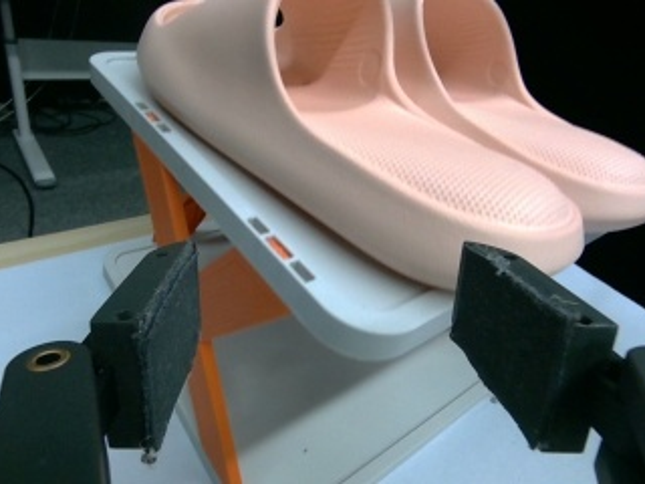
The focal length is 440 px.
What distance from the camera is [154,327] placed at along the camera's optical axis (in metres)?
0.070

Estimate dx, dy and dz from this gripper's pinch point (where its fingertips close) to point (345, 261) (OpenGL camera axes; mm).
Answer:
(6, 0, -40)

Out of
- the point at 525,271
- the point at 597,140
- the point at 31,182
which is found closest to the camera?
the point at 525,271

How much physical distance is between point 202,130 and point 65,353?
0.475ft

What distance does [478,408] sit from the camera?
1.103 feet

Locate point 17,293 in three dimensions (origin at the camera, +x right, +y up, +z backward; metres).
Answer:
(-0.228, -0.038, -0.307)

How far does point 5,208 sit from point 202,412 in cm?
148.0

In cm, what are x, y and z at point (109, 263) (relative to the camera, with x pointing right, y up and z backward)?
(-17.3, -1.7, -34.1)

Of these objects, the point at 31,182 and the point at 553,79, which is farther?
the point at 31,182

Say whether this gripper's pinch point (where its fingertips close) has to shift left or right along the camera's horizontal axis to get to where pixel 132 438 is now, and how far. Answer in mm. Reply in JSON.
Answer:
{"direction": "left", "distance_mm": 33}

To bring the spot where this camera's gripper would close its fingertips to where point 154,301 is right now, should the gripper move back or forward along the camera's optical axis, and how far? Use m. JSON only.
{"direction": "back", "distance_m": 0.039}

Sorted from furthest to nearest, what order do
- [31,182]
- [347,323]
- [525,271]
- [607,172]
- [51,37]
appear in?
[51,37] → [31,182] → [607,172] → [347,323] → [525,271]

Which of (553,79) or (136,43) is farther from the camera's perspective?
(136,43)

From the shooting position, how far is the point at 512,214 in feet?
0.456

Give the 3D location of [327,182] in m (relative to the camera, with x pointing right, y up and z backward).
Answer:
(0.001, 0.021, -0.153)

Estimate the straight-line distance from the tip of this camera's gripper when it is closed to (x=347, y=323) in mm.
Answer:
25

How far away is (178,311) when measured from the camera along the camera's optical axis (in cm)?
8.3

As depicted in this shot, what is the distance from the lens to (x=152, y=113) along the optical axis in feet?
0.689

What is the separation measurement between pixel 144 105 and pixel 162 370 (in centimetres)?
18.0

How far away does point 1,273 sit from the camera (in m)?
0.317

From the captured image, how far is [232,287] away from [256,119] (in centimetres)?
6.8

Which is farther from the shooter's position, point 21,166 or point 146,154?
point 21,166

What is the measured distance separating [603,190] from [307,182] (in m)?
0.127

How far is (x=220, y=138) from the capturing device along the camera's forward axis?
0.601 feet

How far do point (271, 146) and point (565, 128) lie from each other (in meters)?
0.161

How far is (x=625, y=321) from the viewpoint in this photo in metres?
0.482

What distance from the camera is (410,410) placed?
306 mm
